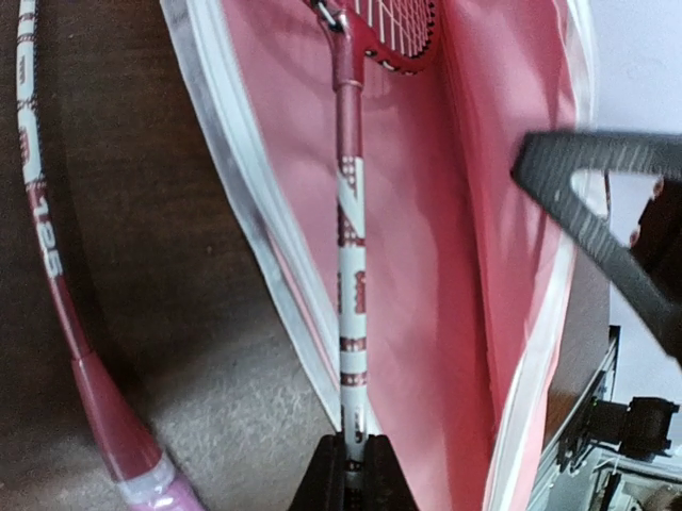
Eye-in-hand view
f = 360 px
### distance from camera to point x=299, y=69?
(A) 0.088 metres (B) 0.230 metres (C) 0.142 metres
(C) 0.142 metres

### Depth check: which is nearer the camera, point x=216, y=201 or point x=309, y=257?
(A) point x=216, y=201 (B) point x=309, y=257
(A) point x=216, y=201

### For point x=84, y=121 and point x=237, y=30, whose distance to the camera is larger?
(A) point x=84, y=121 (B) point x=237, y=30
(B) point x=237, y=30

